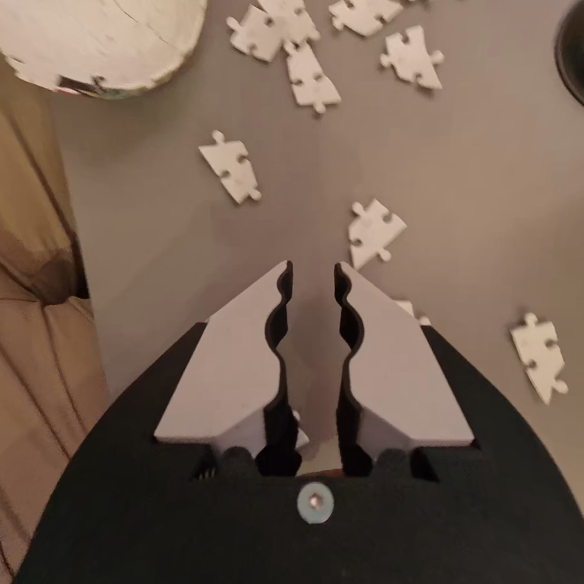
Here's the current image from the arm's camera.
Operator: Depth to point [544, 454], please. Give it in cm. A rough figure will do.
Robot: 6 cm
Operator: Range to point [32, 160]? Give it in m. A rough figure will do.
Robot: 0.27 m
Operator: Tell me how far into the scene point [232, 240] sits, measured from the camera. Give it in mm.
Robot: 184 mm
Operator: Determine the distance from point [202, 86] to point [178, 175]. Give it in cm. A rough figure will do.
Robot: 6 cm
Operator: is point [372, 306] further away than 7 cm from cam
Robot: yep
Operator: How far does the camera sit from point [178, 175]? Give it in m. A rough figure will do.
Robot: 0.19 m
